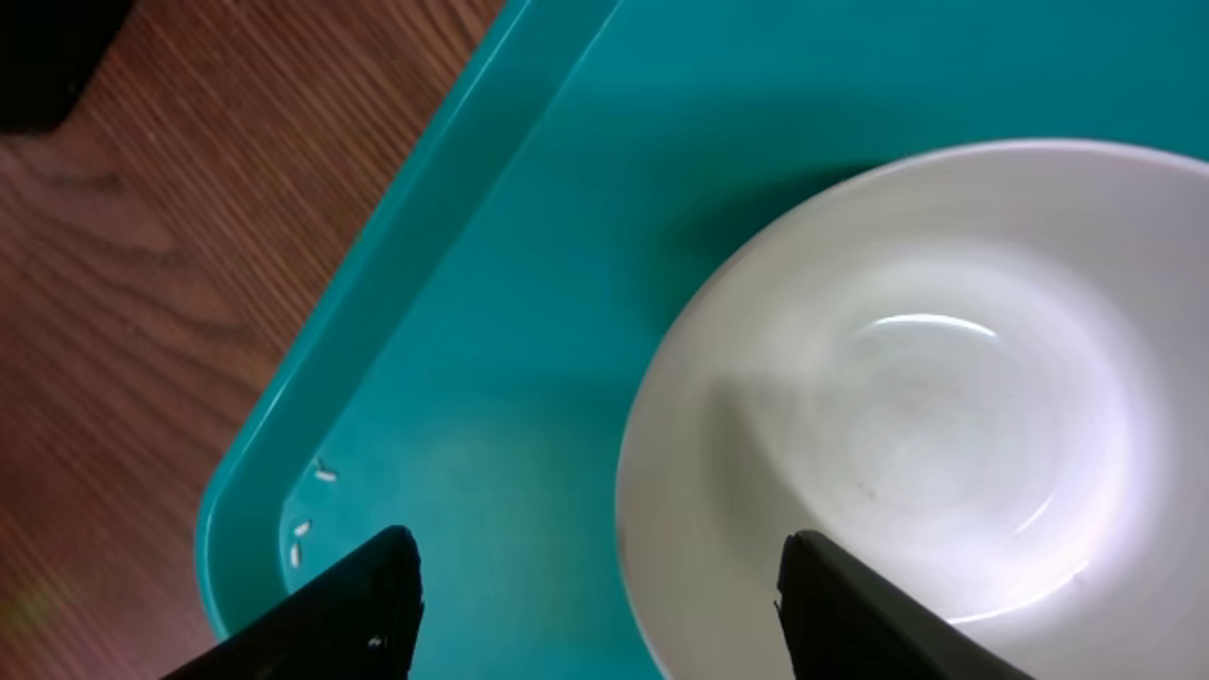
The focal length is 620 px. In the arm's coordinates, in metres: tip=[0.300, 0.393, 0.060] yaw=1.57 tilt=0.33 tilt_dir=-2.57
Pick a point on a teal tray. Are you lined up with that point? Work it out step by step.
Teal tray: at (648, 119)
Spot straight below the gripper: (645, 441)
Error right in the image ≈ 0.000 m
Error up in the image ≈ 0.078 m
Image right, in the arm's axes = (cos(yaw), sin(yaw)) = (cos(1.57), sin(1.57)) = (0.001, 1.000)
Image up, in the arm's axes = (-sin(yaw), cos(yaw)) = (-1.000, 0.001)
Move = error right × image right + error up × image up = 0.000 × (0.001, 1.000) + 0.078 × (-1.000, 0.001) = (-0.078, 0.000) m
Goal = tip + move = (0.300, 0.393) + (-0.078, 0.000) = (0.222, 0.393) m
Length of the move = √((-0.078)² + 0.000²) = 0.078 m
Lined up (within 0.02 m)? 0.078 ≥ 0.02, so no
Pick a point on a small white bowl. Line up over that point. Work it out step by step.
Small white bowl: at (926, 393)
Spot straight below the gripper: (645, 441)
Error right in the image ≈ 0.063 m
Error up in the image ≈ 0.017 m
Image right, in the arm's axes = (cos(yaw), sin(yaw)) = (cos(1.57), sin(1.57)) = (0.001, 1.000)
Image up, in the arm's axes = (-sin(yaw), cos(yaw)) = (-1.000, 0.001)
Move = error right × image right + error up × image up = 0.063 × (0.001, 1.000) + 0.017 × (-1.000, 0.001) = (-0.017, 0.063) m
Goal = tip + move = (0.300, 0.393) + (-0.017, 0.063) = (0.283, 0.456) m
Length of the move = √((-0.017)² + 0.063²) = 0.065 m
Already lined up (within 0.02 m)? 0.065 ≥ 0.02, so no
